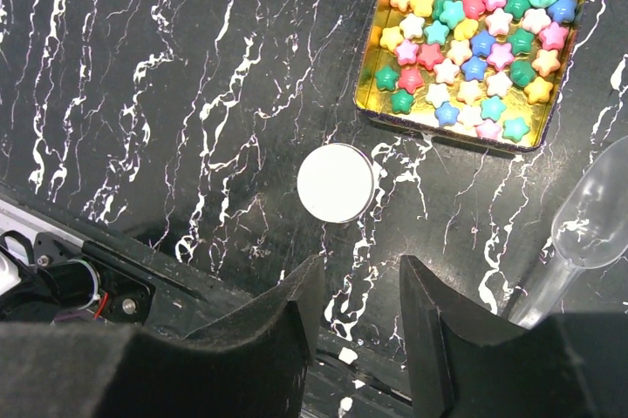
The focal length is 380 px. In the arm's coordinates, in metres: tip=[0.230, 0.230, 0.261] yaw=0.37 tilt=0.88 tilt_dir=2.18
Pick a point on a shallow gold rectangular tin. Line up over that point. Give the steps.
Shallow gold rectangular tin: pixel (372, 99)
Spot straight below the gripper: (427, 224)
Gap right in the image ≈ -0.054 m
Gap up in the image ≈ 0.127 m
Image right, in the arm's axes = (cos(yaw), sin(yaw)) = (cos(0.37), sin(0.37)) = (0.932, 0.362)
Image up, in the arm's axes = (-sin(yaw), cos(yaw)) = (-0.362, 0.932)
Move = gap right × image right + gap up × image up = -0.054 × (0.932, 0.362) + 0.127 × (-0.362, 0.932) = (-0.096, 0.099) m
Target = tip + move = (0.230, 0.230) + (-0.096, 0.099) = (0.134, 0.329) m
Distance to move = √((-0.096)² + 0.099²) = 0.138 m
Lined up before the move (within 0.02 m)? 0.138 ≥ 0.02, so no
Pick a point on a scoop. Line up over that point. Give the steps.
Scoop: pixel (603, 215)
Spot straight below the gripper: (427, 224)
Gap right in the image ≈ 0.160 m
Gap up in the image ≈ 0.009 m
Image right, in the arm's axes = (cos(yaw), sin(yaw)) = (cos(0.37), sin(0.37)) = (0.932, 0.362)
Image up, in the arm's axes = (-sin(yaw), cos(yaw)) = (-0.362, 0.932)
Move = gap right × image right + gap up × image up = 0.160 × (0.932, 0.362) + 0.009 × (-0.362, 0.932) = (0.146, 0.066) m
Target = tip + move = (0.230, 0.230) + (0.146, 0.066) = (0.376, 0.296) m
Distance to move = √(0.146² + 0.066²) = 0.160 m
Lined up before the move (within 0.02 m)? 0.160 ≥ 0.02, so no
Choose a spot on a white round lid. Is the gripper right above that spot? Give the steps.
White round lid: pixel (336, 185)
Spot straight below the gripper: (427, 224)
Gap right in the image ≈ -0.093 m
Gap up in the image ≈ 0.042 m
Image right, in the arm's axes = (cos(yaw), sin(yaw)) = (cos(0.37), sin(0.37)) = (0.932, 0.362)
Image up, in the arm's axes = (-sin(yaw), cos(yaw)) = (-0.362, 0.932)
Move = gap right × image right + gap up × image up = -0.093 × (0.932, 0.362) + 0.042 × (-0.362, 0.932) = (-0.102, 0.005) m
Target = tip + move = (0.230, 0.230) + (-0.102, 0.005) = (0.128, 0.235) m
Distance to move = √((-0.102)² + 0.005²) = 0.102 m
Lined up (within 0.02 m)? 0.102 ≥ 0.02, so no
